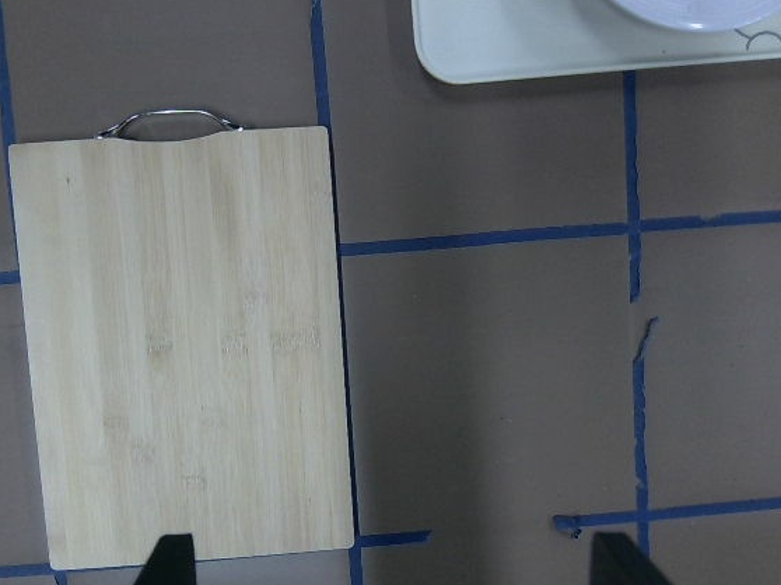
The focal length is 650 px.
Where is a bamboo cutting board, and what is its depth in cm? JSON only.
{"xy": [179, 344], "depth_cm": 50.5}
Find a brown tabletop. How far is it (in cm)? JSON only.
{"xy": [486, 384], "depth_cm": 52.2}
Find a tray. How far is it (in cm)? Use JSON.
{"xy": [500, 42], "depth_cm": 49.7}
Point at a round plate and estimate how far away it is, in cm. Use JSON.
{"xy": [682, 0], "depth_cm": 49.9}
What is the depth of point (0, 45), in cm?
48.7
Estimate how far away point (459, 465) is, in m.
0.53
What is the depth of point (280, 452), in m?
0.52
